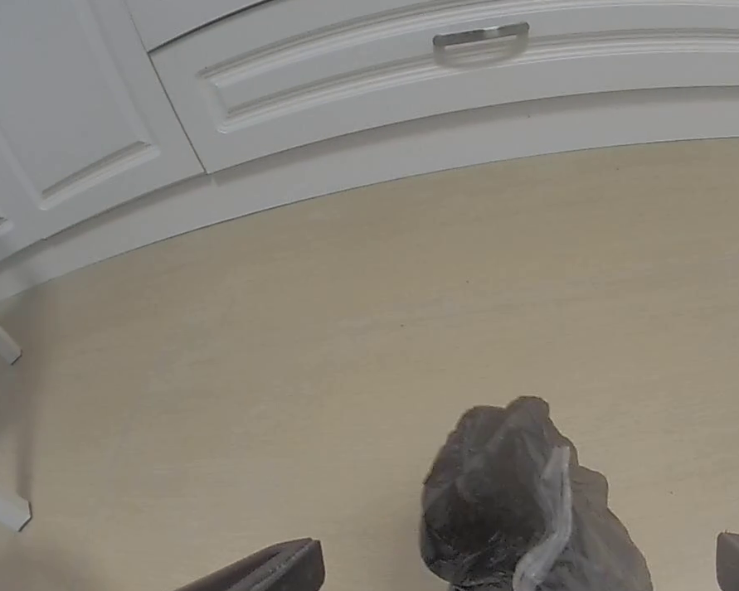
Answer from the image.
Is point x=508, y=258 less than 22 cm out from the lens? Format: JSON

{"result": false}

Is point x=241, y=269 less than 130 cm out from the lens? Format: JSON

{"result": true}

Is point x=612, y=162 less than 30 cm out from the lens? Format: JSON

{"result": false}

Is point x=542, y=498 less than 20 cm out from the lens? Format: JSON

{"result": true}

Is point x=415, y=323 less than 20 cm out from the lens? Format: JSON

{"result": false}

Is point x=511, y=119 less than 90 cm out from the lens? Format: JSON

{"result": true}

